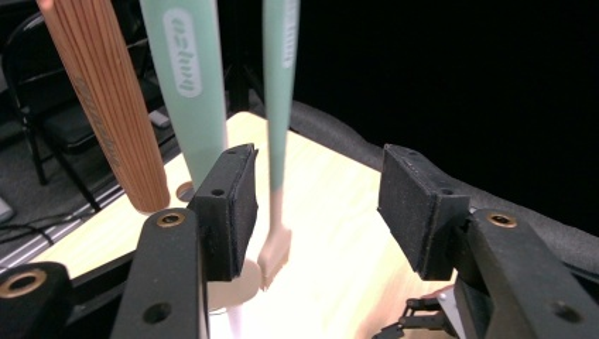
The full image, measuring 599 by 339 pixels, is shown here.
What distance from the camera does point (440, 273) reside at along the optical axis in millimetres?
88

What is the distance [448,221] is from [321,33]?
1.24 meters

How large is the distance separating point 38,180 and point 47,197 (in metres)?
0.12

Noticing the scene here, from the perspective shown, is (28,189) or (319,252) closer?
(319,252)

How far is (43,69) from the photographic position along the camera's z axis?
781 mm

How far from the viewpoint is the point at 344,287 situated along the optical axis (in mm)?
442

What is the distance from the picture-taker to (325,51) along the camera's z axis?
1.23 meters

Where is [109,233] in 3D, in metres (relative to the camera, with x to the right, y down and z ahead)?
(-0.291, 0.098, 0.467)

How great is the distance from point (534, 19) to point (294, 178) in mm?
797

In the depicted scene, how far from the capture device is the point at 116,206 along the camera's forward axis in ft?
1.65

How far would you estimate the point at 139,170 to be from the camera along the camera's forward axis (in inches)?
5.03

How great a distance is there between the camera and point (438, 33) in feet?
3.13

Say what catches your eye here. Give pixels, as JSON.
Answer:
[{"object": "slim teal handle", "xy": [279, 106]}]

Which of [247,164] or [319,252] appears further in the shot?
[319,252]

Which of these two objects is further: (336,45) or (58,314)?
(336,45)

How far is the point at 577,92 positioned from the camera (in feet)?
2.83

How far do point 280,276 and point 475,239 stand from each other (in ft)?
1.28

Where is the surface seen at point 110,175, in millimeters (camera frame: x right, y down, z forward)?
(-842, 26, 1362)
